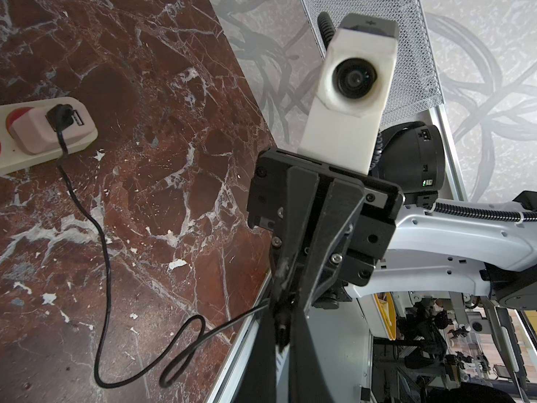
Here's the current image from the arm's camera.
Prompt: Where does the pink plug adapter sit laterally compared with the fingertips?
Response: left by 7.5 inches

Prompt: Give the vertical distance between the gripper's pointing direction and the pink plug adapter in the hand-mounted camera view.
Response: up by 1.5 inches

Prompt: Depth of the pink plug adapter from the viewer?
Response: 7.4 inches

